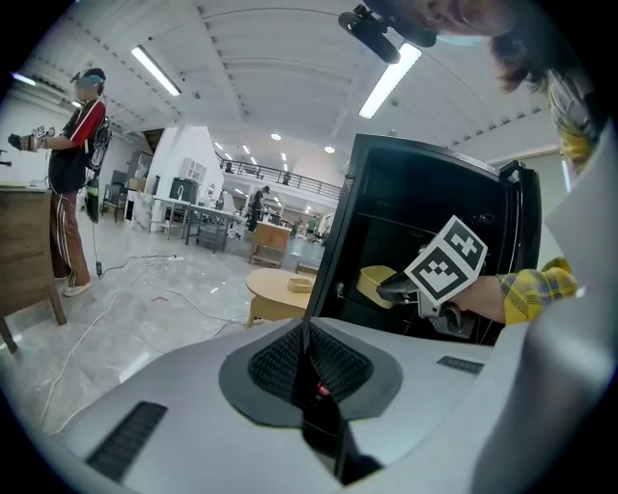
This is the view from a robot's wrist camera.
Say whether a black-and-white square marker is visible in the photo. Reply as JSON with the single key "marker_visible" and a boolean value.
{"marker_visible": true}
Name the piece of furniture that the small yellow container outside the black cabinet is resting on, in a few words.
A low, rounded wooden table
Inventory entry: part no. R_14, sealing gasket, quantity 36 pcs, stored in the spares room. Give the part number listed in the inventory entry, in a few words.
R_14
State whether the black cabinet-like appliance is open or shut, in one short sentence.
The black cabinet-like appliance is open.
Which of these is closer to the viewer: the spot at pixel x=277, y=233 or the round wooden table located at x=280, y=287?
the round wooden table located at x=280, y=287
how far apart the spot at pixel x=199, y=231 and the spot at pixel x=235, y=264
1.19 m
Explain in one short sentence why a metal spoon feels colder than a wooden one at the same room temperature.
Metal conducts heat away from your hand faster than wood does.
